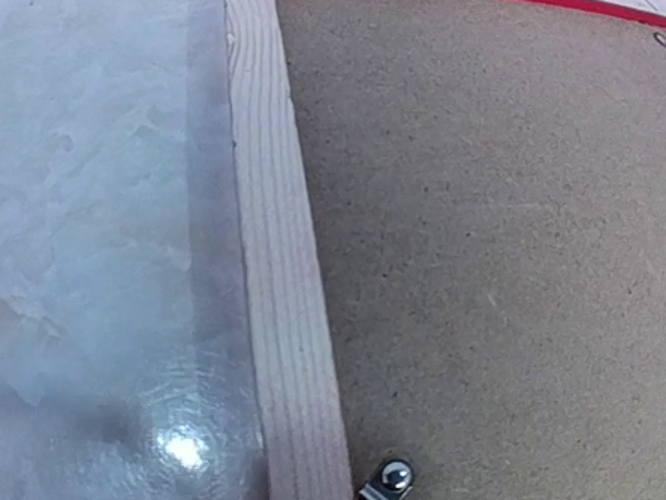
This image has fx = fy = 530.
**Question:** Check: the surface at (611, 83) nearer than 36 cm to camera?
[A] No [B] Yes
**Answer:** B

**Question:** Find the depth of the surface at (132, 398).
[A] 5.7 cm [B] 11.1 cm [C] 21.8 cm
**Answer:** B

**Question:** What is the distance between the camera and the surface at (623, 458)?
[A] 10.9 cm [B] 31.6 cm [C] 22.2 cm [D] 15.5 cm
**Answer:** A

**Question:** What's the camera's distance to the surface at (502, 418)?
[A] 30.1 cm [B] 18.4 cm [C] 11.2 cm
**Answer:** C

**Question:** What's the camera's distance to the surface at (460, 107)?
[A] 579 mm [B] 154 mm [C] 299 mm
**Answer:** B

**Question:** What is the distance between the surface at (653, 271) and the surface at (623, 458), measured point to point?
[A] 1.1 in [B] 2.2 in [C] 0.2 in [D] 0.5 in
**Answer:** B

